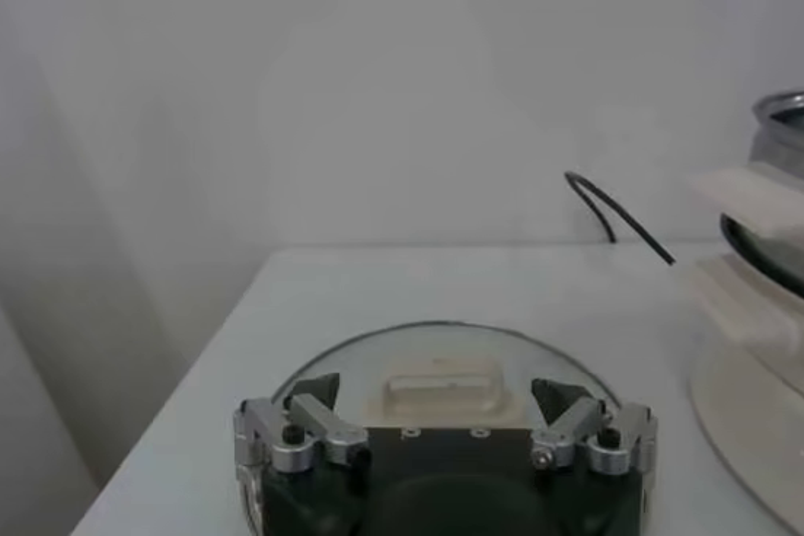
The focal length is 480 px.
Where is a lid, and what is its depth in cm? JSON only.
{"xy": [430, 375], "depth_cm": 31.1}
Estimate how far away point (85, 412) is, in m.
0.794
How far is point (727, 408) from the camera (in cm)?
31.0
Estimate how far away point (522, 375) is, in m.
0.398
